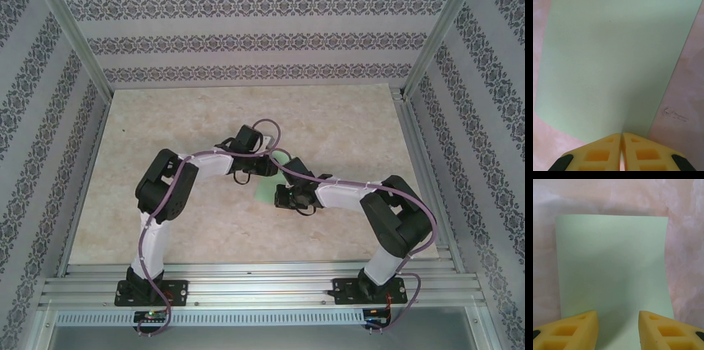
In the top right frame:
(1) Please check if the fingers are aligned to the sheet located at x=612, y=64 within 0.02 metres. Return a boolean.
Solution: false
(2) Depth reading at the sheet located at x=612, y=64? Reply in plain English.
Solution: Along the camera's viewing axis, the sheet located at x=612, y=64 is 0.088 metres out.
